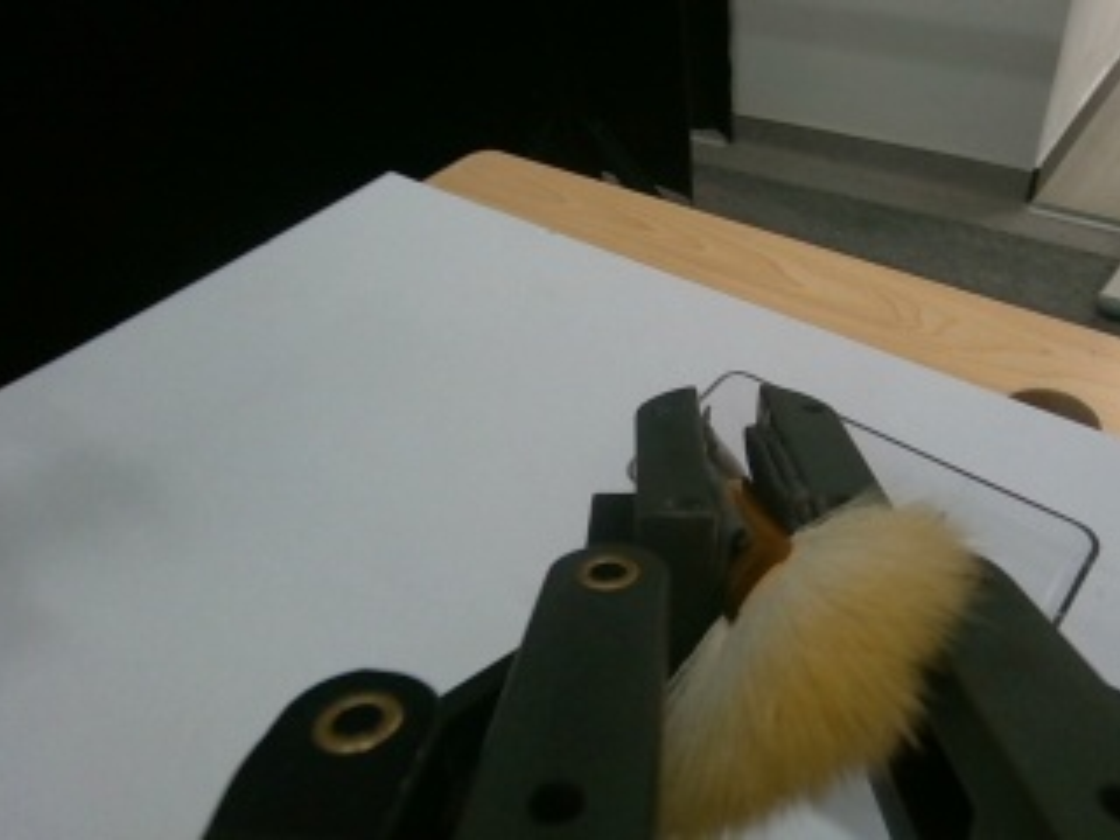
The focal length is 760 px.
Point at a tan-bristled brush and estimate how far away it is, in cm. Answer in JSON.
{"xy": [799, 684], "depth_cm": 6.7}
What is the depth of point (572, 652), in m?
0.062
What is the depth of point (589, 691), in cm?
5.8
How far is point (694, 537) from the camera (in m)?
0.082
